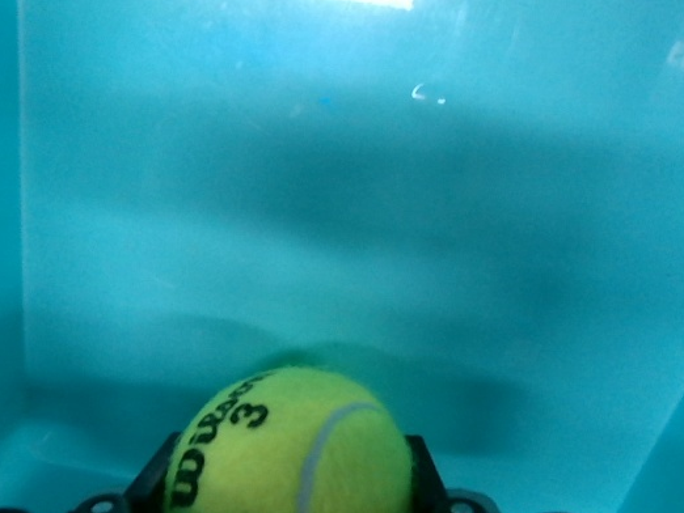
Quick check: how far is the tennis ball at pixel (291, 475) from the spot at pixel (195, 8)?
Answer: About 0.117 m.
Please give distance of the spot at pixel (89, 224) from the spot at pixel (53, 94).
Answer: About 0.037 m.
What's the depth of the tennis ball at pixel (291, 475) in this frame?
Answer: About 0.113 m.
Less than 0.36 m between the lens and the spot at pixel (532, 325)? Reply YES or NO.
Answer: YES.
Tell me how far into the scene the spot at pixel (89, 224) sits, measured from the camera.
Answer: About 0.148 m.
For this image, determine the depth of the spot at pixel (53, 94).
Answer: About 0.137 m.
